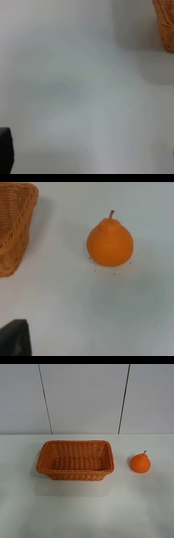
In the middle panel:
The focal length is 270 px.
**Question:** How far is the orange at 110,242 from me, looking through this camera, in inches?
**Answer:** Roughly 18.1 in.

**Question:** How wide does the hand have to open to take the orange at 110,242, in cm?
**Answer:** Roughly 8.3 cm.

